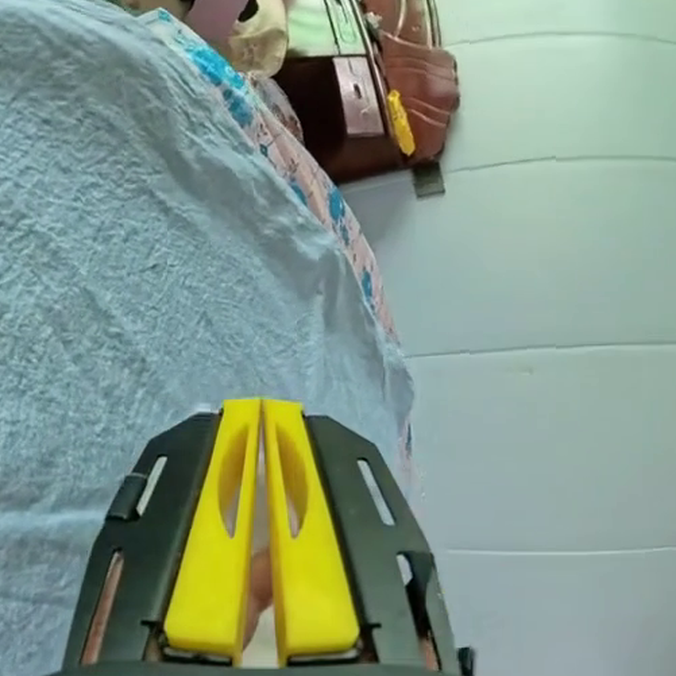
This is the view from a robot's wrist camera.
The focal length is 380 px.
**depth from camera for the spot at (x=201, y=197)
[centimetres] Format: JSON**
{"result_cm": 18}

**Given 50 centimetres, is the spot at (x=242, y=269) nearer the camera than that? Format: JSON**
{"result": true}

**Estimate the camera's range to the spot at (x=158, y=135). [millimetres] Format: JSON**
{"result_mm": 152}

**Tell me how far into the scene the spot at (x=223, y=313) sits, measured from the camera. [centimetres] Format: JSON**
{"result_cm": 18}

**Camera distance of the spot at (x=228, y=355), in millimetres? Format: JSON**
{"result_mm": 183}

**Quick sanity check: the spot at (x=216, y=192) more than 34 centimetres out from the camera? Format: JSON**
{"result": false}

